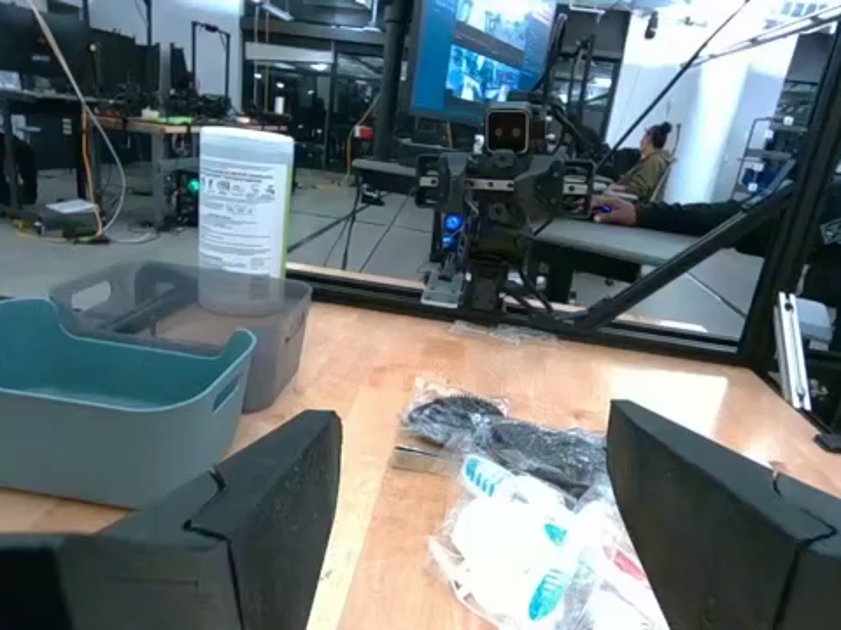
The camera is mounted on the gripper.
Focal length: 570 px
whats the distance to the teal bin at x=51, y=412 from the gripper fingers -> My estimate: 290 mm.
